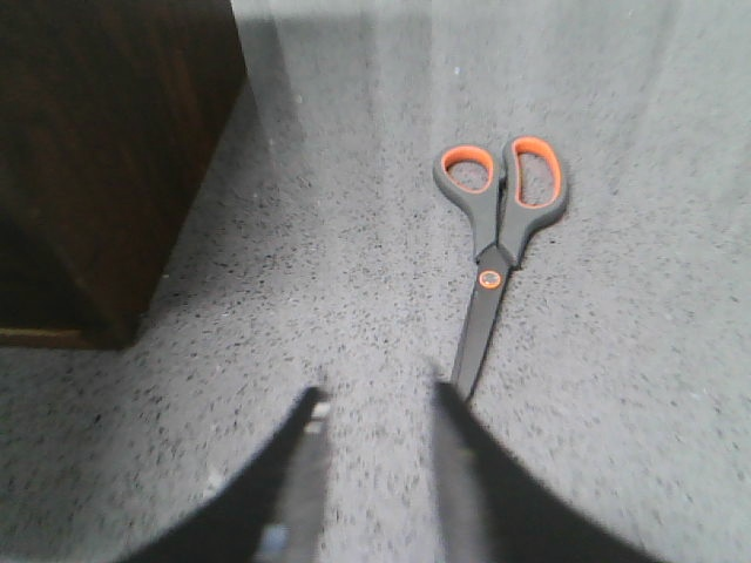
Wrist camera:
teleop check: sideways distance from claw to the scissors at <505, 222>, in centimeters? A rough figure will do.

Lining my fingers up with the scissors at <505, 222> takes a sideways move of 7 cm to the right.

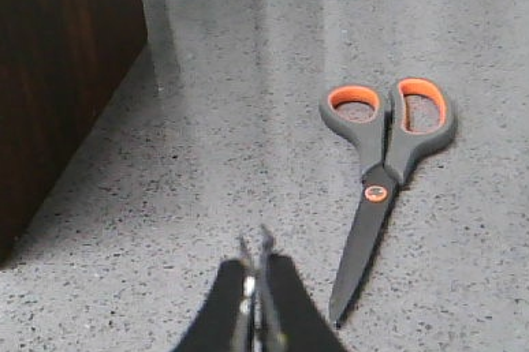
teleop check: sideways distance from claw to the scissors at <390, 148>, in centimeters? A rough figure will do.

Lining my fingers up with the scissors at <390, 148> takes a sideways move of 7 cm to the right.

